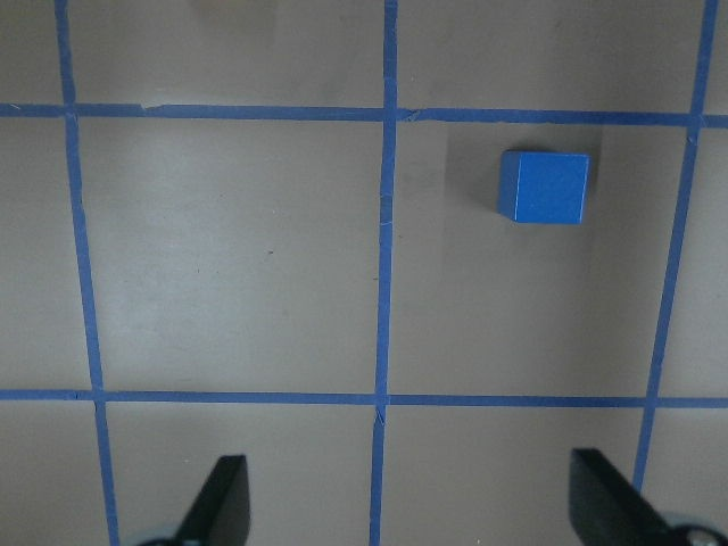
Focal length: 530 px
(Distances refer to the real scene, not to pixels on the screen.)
Measured point to point, the point at 440,365 and the point at 594,190 are 19.1 centimetres apart.
distance from the point at 133,339 to the point at 372,330 is roughly 20.4 centimetres
The point at 528,324 has a depth from the camera of 45.0 centimetres.
The depth at the point at 133,339 is 45.0 centimetres.
The point at 440,365 lies at roughly 45.8 centimetres from the camera.
